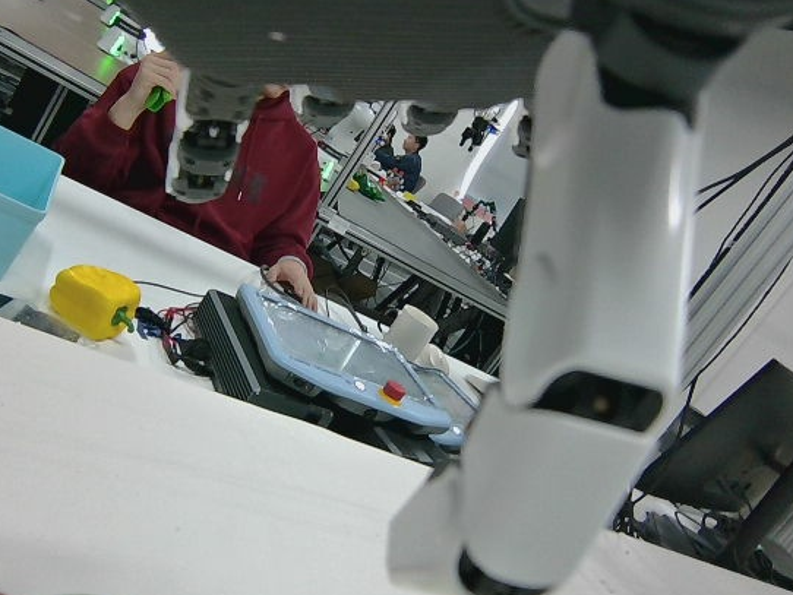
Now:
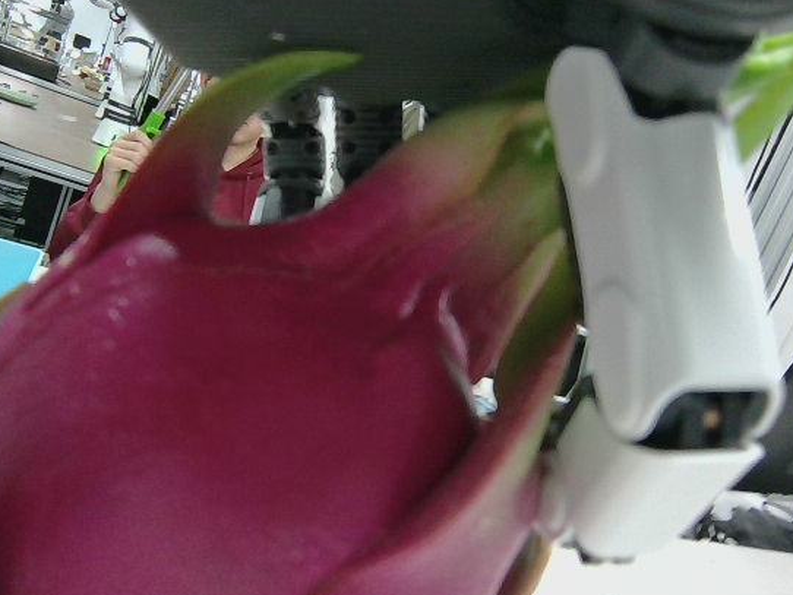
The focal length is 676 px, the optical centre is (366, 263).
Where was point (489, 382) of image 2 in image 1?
hidden
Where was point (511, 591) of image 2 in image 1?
hidden
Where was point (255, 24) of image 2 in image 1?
on the gripper
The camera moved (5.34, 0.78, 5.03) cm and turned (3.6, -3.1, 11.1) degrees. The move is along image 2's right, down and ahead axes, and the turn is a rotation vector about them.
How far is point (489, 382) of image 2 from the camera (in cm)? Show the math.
In image 1: hidden, so can't triangulate
Depth: about 11.0 cm
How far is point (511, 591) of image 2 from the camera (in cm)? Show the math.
In image 1: hidden, so can't triangulate
Depth: about 11.5 cm
